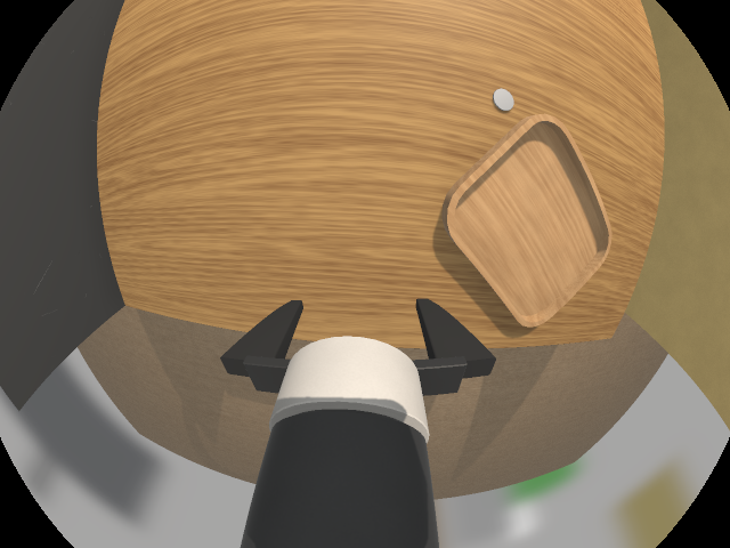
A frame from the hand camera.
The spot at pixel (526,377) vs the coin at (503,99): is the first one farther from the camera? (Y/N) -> Y
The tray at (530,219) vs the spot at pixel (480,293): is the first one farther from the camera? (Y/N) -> N
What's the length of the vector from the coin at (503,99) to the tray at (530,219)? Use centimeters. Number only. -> 11.2
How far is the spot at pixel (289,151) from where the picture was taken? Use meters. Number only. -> 0.182
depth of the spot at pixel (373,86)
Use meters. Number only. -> 0.158
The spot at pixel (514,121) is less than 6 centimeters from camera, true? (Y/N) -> N
